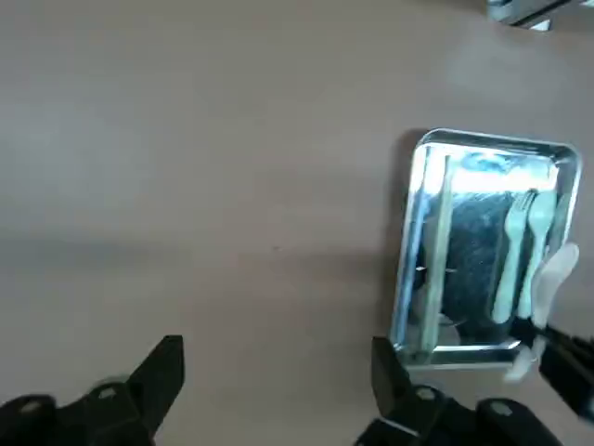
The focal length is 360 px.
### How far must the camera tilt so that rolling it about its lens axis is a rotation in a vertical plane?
77 degrees

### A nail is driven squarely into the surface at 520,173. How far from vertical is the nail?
2 degrees

